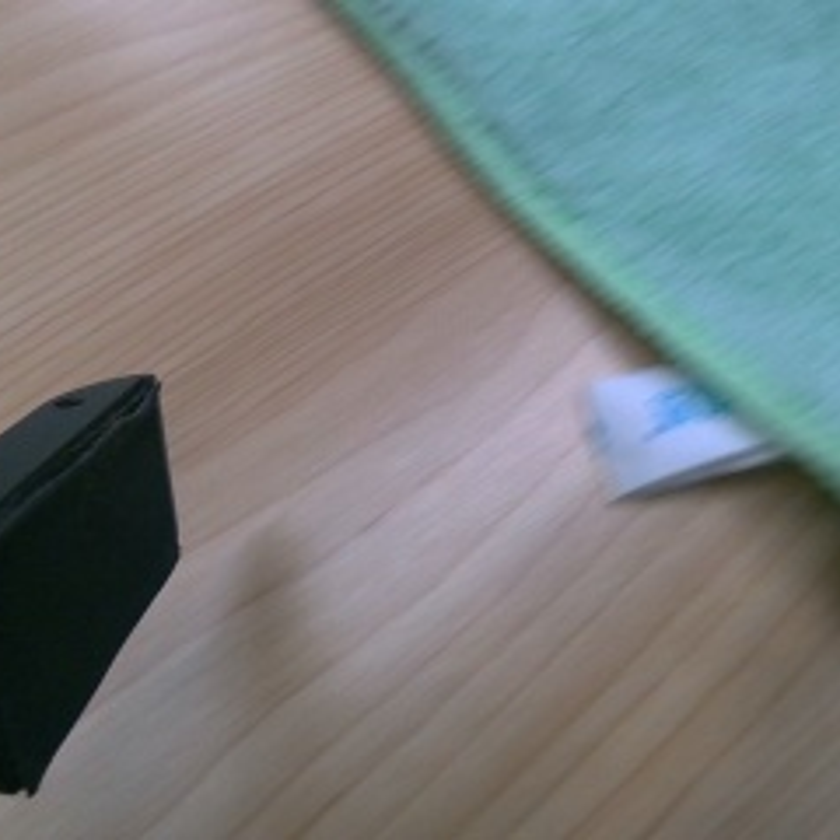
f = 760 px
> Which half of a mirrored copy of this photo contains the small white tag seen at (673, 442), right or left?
left
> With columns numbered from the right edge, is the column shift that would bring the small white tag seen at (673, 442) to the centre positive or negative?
positive
